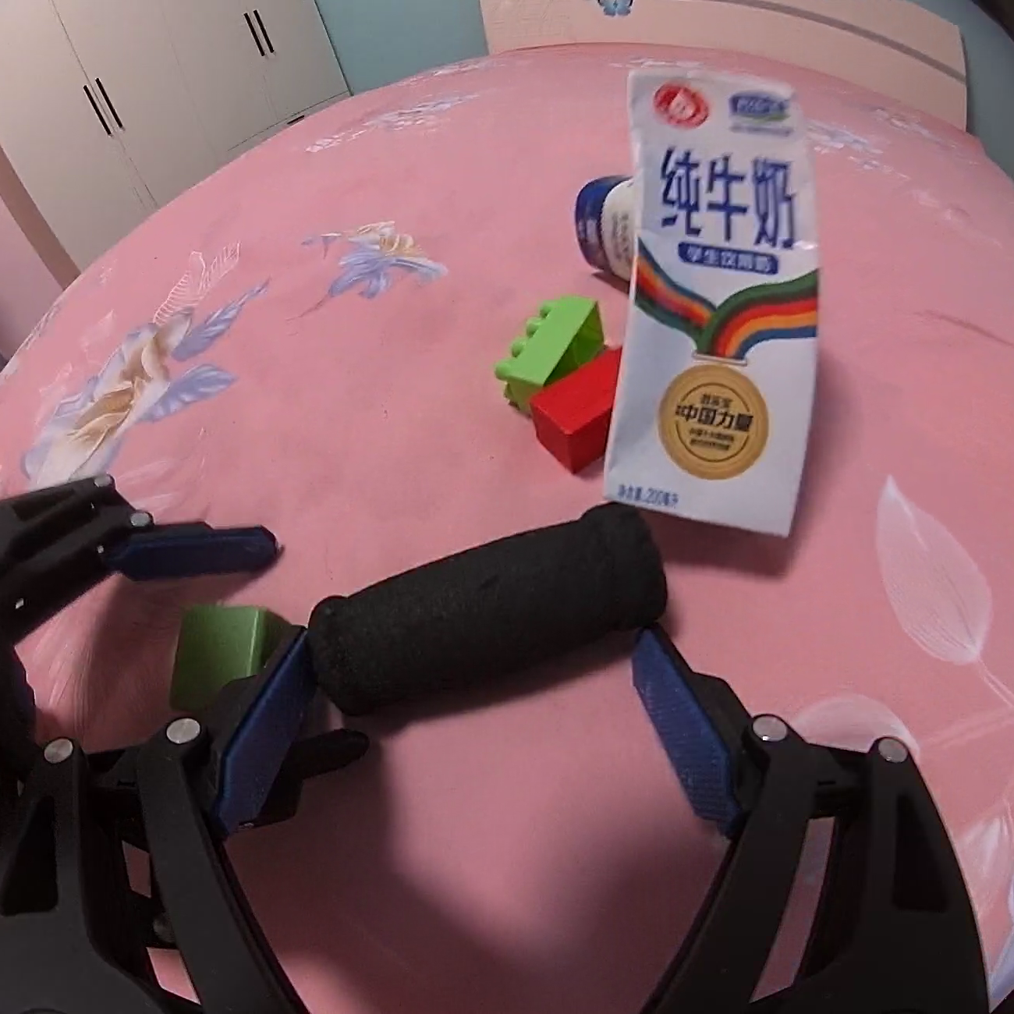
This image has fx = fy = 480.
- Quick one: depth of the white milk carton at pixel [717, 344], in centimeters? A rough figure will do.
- Roughly 9 cm.
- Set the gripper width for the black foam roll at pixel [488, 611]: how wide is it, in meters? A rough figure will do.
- Roughly 0.03 m.
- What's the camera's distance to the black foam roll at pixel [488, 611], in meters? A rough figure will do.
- Roughly 0.10 m.
